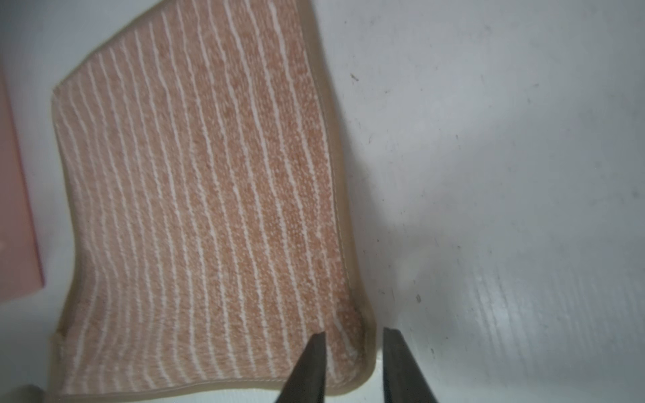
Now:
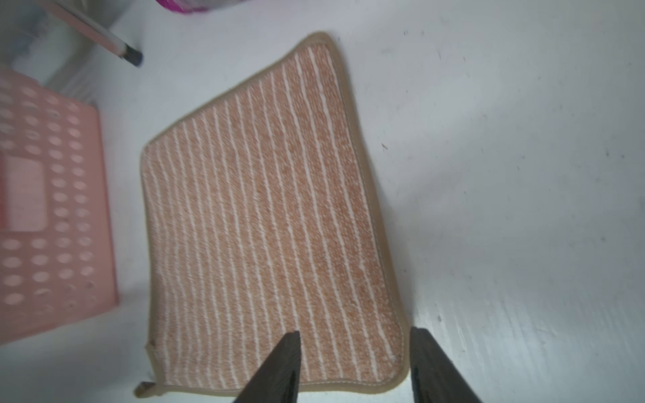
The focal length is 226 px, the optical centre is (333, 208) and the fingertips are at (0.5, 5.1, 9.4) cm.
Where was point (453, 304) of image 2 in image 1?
[436, 281]
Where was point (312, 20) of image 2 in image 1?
out of view
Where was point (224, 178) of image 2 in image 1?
[154, 126]
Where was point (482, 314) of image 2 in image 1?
[472, 293]
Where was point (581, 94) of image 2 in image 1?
out of view
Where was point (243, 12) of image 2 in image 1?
out of view
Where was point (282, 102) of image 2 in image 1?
[219, 18]
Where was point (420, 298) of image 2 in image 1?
[394, 275]
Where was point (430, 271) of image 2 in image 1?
[409, 240]
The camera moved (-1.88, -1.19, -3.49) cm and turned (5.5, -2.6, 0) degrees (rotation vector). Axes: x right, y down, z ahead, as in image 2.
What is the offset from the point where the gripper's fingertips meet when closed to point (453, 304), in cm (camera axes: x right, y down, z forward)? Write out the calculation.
Match in image 1: (436, 281)
Lens distortion: small
Without the rotation = (436, 281) rotated by (-5.5, 2.6, 0) degrees = (453, 308)
Shift in y = 308 − 304 = 4 px, too small to triangulate
Depth by eye ≈ 13.3 cm
Right of the camera ≈ 7.0 cm
Down from the camera ≈ 5.3 cm
From the fingertips = (right, down, depth) − fingertips = (7.0, 5.3, 13.3) − (0.5, 5.1, 9.4) = (6.5, 0.2, 3.9) cm
Between the fingers? no
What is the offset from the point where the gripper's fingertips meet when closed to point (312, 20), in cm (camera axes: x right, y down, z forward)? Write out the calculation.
Match in image 1: out of view, so can't triangulate
Depth by eye ≈ 17.4 cm
Right of the camera ≈ -1.7 cm
Down from the camera ≈ -13.5 cm
From the fingertips = (right, down, depth) − fingertips = (-1.7, -13.5, 17.4) − (0.5, 5.1, 9.4) = (-2.2, -18.6, 8.0) cm
Between the fingers? no
